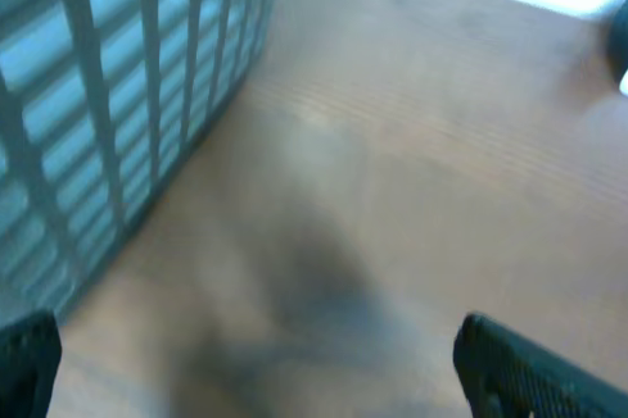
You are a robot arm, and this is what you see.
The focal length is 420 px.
1. Guess how far the grey basket at pixel 44,71 is from the lens. (in cm) A rough figure will do. Don't use digits.
twelve centimetres
2. The gripper needs to line up with the grey basket at pixel 44,71; what side-to-side move does that take, in cm? A rough figure will do. Don't use digits.
left by six centimetres
3. What's the image-vertical offset of the grey basket at pixel 44,71 from the gripper's line in the wrist camera, in cm? A rough figure will do. Don't use digits.
up by five centimetres
